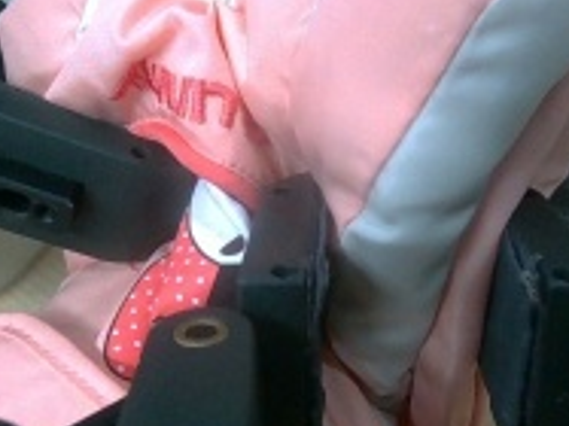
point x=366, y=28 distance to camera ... 75 mm
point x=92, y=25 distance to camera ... 93 mm
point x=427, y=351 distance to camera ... 91 mm
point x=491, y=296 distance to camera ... 88 mm
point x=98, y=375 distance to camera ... 93 mm
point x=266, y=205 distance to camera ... 87 mm
